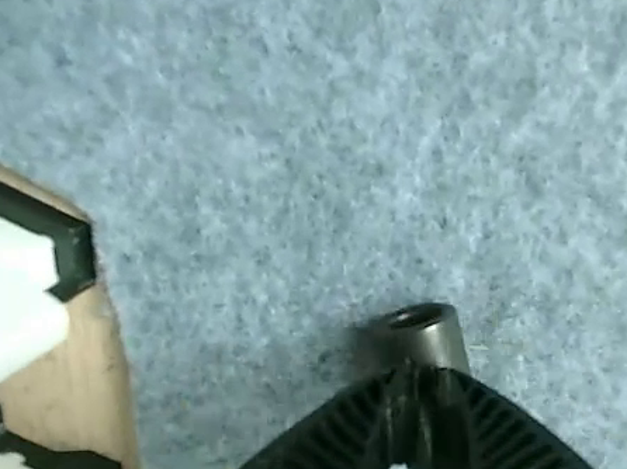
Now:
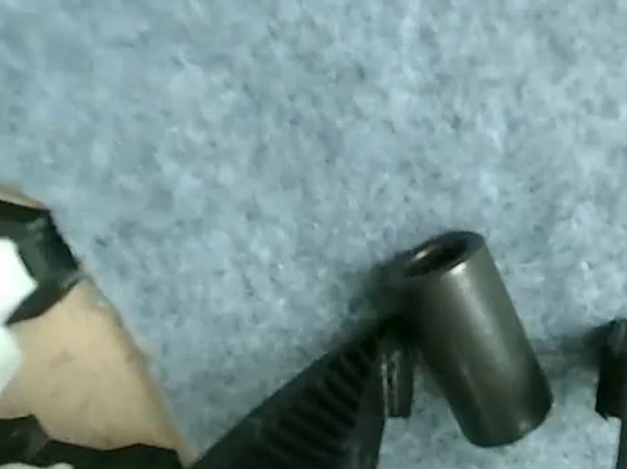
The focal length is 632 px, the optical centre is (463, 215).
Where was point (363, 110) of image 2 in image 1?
[374, 198]
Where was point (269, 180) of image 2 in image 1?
[283, 237]
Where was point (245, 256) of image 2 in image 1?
[244, 296]
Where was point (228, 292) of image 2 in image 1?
[220, 325]
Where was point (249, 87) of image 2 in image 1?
[290, 162]
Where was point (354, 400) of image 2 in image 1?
on the gripper
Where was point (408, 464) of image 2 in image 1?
out of view
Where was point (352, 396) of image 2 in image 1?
on the gripper
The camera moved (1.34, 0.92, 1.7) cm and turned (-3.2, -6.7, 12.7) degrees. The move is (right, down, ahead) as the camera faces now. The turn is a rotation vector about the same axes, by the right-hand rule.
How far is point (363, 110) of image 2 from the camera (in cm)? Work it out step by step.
Same point in image 1: (374, 198)
Lens distortion: small
Without the rotation = (374, 198) rotated by (3.2, 6.7, -12.7) degrees = (442, 175)
Disparity in x = 442 − 363 = 79 px
Pixels from centre = 442 − 463 = -21 px
Depth = (focal length × move right − pixels from centre × move ahead) / disparity = (632 × 1.34 − (-21) × 1.7) / 79 = (846.88 − (-35.7)) / 79 = 882.58 / 79 = 11.2 cm
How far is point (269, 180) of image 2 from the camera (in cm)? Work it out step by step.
Same point in image 1: (283, 237)
Lens distortion: small
Without the rotation = (283, 237) rotated by (3.2, 6.7, -12.7) degrees = (365, 232)
Disparity in x = 365 − 269 = 96 px
Pixels from centre = 365 − 463 = -98 px
Depth = (focal length × move right − pixels from centre × move ahead) / disparity = (632 × 1.34 − (-98) × 1.7) / 96 = (846.88 − (-166.6)) / 96 = 1013.48 / 96 = 10.6 cm
